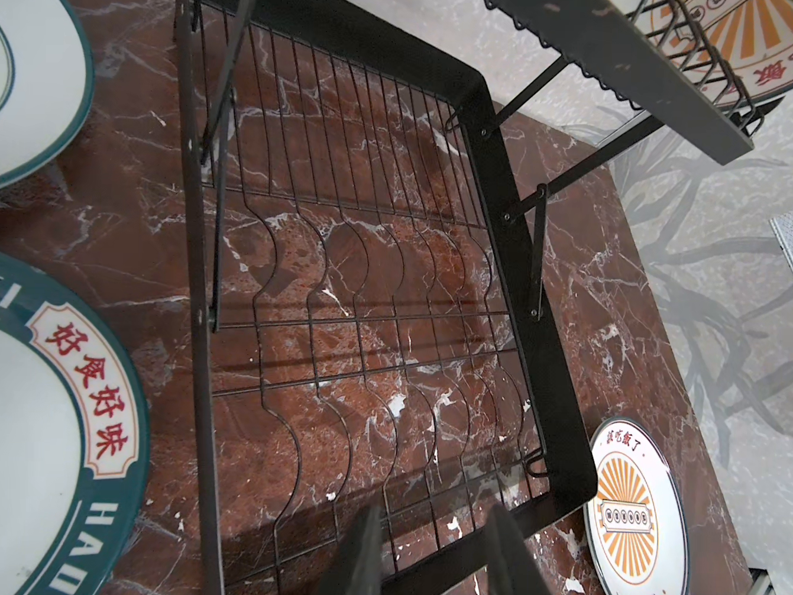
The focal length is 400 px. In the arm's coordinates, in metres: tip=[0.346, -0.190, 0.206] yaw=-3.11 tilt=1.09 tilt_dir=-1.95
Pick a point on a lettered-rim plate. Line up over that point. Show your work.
Lettered-rim plate: at (22, 303)
Where the gripper would land: (238, 527)
Gap right in the image ≈ -0.123 m
Gap up in the image ≈ 0.091 m
Image right, in the arm's axes = (cos(yaw), sin(yaw)) = (cos(-3.11), sin(-3.11)) = (-1.000, -0.032)
Image up, in the arm's axes = (-sin(yaw), cos(yaw)) = (0.032, -1.000)
Move = gap right × image right + gap up × image up = -0.123 × (-1.000, -0.032) + 0.091 × (0.032, -1.000) = (0.126, -0.087) m
Target = tip + move = (0.346, -0.190) + (0.126, -0.087) = (0.472, -0.277) m
Distance to move = √(0.126² + (-0.087)²) = 0.153 m
Lined up already (within 0.02 m)? 0.153 ≥ 0.02, so no
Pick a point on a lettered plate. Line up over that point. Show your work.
Lettered plate: at (13, 431)
Where the gripper would land: (238, 527)
Gap right in the image ≈ -0.109 m
Gap up in the image ≈ 0.037 m
Image right, in the arm's axes = (cos(yaw), sin(yaw)) = (cos(-3.11), sin(-3.11)) = (-1.000, -0.032)
Image up, in the arm's axes = (-sin(yaw), cos(yaw)) = (0.032, -1.000)
Move = gap right × image right + gap up × image up = -0.109 × (-1.000, -0.032) + 0.037 × (0.032, -1.000) = (0.110, -0.034) m
Target = tip + move = (0.346, -0.190) + (0.110, -0.034) = (0.456, -0.224) m
Distance to move = √(0.110² + (-0.034)²) = 0.115 m
Lined up already (within 0.02 m)? 0.115 ≥ 0.02, so no
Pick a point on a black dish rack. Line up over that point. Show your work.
Black dish rack: at (349, 143)
Where the gripper would land: (238, 527)
Gap right in the image ≈ 0.030 m
Gap up in the image ≈ 0.300 m
Image right, in the arm's axes = (cos(yaw), sin(yaw)) = (cos(-3.11), sin(-3.11)) = (-1.000, -0.032)
Image up, in the arm's axes = (-sin(yaw), cos(yaw)) = (0.032, -1.000)
Move = gap right × image right + gap up × image up = 0.030 × (-1.000, -0.032) + 0.300 × (0.032, -1.000) = (-0.020, -0.301) m
Target = tip + move = (0.346, -0.190) + (-0.020, -0.301) = (0.326, -0.491) m
Distance to move = √((-0.020)² + (-0.301)²) = 0.302 m
Lined up already (within 0.02 m)? 0.302 ≥ 0.02, so no
